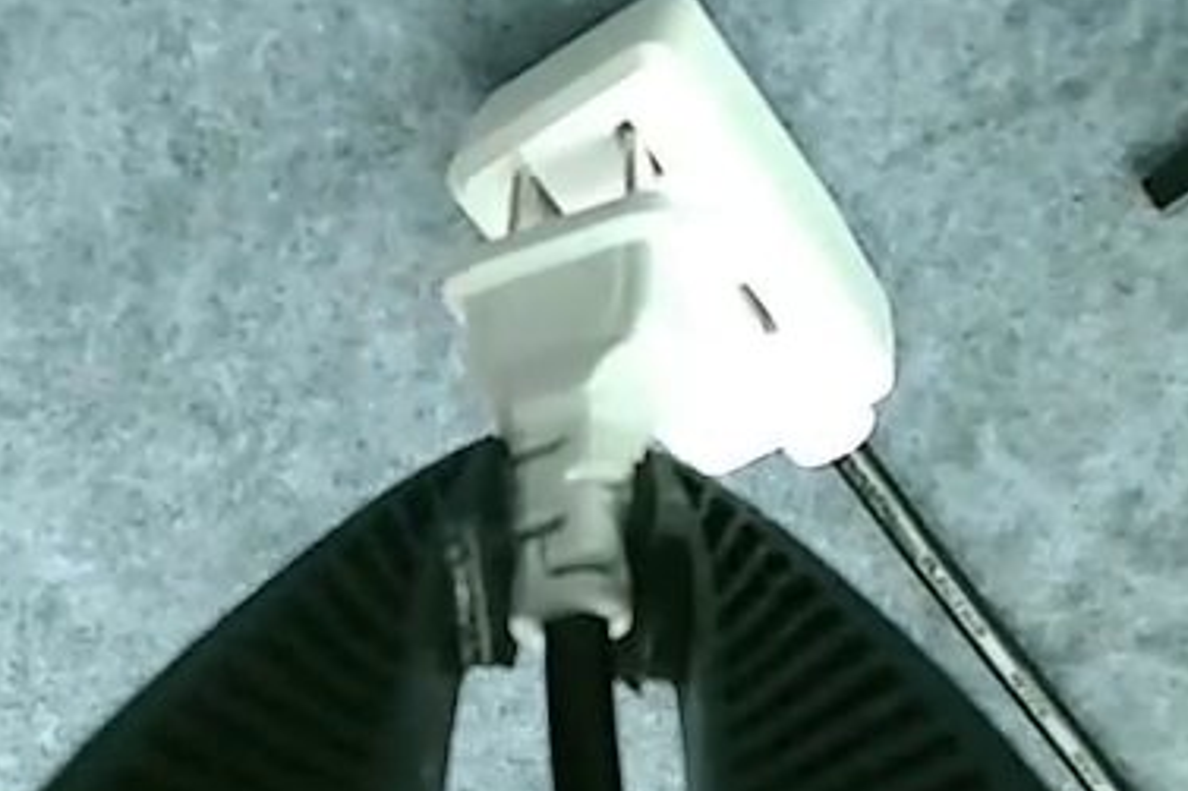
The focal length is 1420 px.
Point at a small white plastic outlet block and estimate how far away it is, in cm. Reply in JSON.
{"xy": [770, 319], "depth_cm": 15.1}
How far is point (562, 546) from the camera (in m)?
0.111
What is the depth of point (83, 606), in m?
0.207
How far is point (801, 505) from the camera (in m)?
0.183
